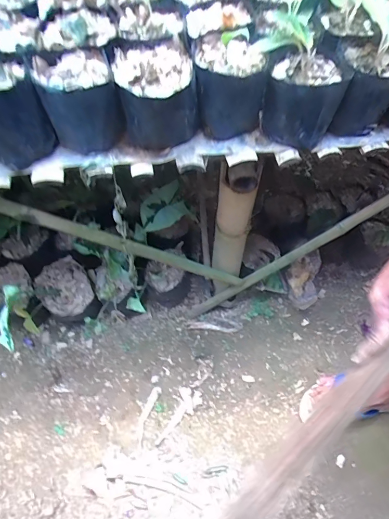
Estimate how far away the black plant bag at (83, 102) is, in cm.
45.6
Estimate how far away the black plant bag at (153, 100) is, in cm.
46.9
